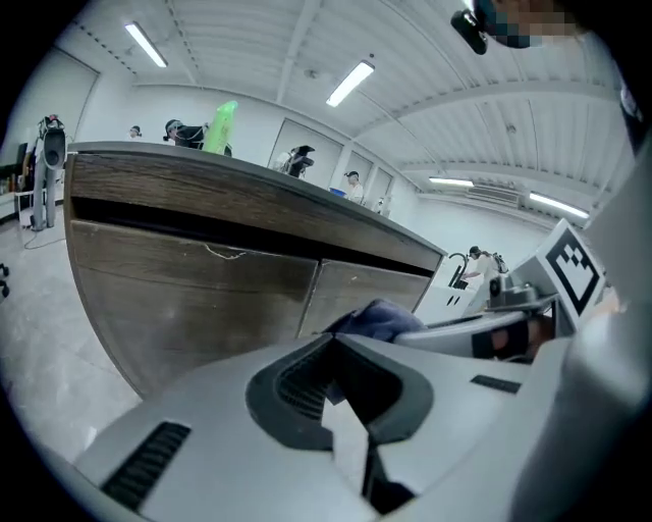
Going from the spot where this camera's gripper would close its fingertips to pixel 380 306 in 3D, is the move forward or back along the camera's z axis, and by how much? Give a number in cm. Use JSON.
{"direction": "forward", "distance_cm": 2.4}

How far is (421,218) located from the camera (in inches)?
181.86

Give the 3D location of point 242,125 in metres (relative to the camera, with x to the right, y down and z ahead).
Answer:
(-1.789, -2.821, 2.369)

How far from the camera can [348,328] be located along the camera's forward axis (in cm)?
13.9

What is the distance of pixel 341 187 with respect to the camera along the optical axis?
12.270 ft

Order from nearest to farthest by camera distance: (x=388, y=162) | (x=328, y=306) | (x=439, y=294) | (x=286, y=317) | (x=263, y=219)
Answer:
(x=263, y=219) → (x=286, y=317) → (x=328, y=306) → (x=439, y=294) → (x=388, y=162)

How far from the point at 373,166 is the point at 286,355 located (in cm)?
476.4

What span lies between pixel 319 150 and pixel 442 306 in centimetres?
390.5

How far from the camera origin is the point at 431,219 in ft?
14.108

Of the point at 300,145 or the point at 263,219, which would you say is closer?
the point at 263,219

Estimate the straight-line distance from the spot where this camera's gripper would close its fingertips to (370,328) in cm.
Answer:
3.6

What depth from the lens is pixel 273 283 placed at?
20.6 centimetres

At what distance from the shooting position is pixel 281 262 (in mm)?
199

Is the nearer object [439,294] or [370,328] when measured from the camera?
[370,328]

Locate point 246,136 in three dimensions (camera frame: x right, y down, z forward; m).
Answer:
(-1.730, -2.616, 2.492)

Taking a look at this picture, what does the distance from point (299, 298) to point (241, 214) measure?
14.6 centimetres

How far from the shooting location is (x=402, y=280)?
345 mm

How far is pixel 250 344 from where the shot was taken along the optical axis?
22.9 centimetres

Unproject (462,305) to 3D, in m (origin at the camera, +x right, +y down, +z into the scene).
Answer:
(1.404, 0.475, 1.287)

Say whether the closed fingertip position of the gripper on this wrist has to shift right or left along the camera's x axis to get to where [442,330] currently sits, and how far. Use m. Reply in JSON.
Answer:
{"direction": "right", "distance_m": 0.074}

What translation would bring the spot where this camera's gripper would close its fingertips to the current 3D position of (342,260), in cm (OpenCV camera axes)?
(1.6, -5.3, 14.1)

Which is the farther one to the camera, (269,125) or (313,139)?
(313,139)

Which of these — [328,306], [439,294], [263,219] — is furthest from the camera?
[439,294]

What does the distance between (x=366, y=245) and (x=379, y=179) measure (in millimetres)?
4670

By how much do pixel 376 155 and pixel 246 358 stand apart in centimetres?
474.6

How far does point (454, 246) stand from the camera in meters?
3.604

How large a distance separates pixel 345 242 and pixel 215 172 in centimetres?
18.4
